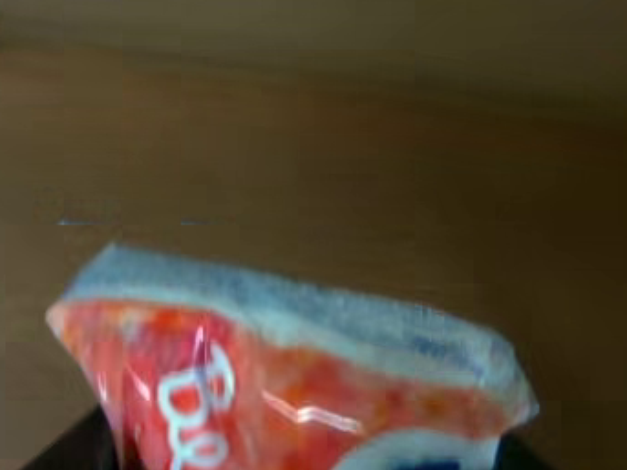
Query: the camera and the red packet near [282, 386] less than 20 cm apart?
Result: Yes.
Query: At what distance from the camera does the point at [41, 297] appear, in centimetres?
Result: 32.0 cm.
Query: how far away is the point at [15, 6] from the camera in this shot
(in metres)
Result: 0.330 m.
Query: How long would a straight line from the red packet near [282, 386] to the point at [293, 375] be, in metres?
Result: 0.002 m.
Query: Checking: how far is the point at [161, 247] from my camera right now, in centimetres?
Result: 35.3 cm.
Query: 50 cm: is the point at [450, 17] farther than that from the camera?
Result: No.
